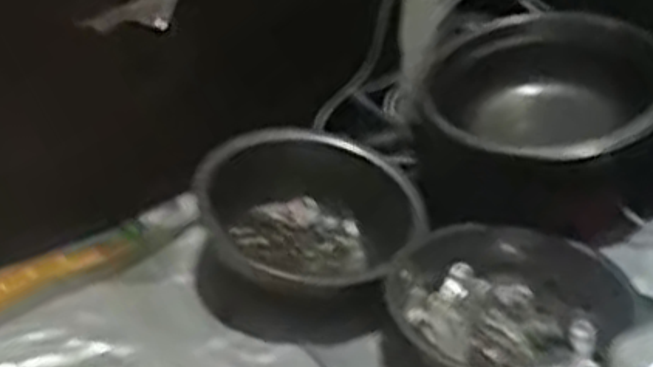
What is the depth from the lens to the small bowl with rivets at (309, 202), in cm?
70.0
